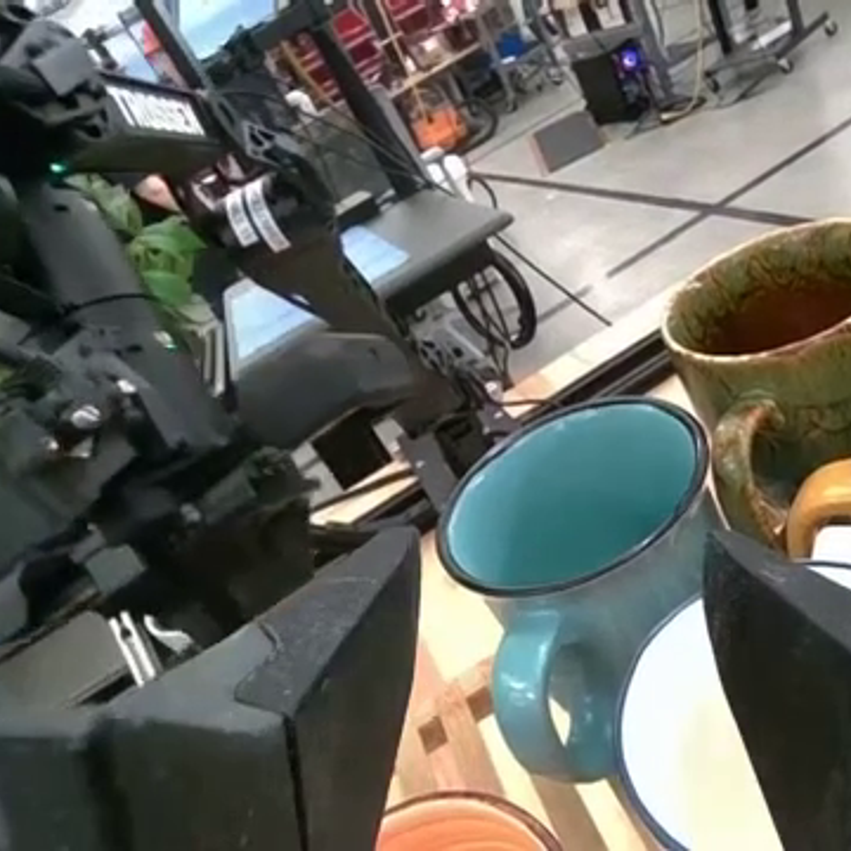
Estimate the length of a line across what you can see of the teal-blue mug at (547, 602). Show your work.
Physical size ≈ 13.5 cm
Opposite edges: (495, 712), (643, 400)
Apparent size = √((643 − 495)² + (712 − 400)²) = 345 px
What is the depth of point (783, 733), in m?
0.08
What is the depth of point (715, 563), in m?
0.11
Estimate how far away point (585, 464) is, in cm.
33.7
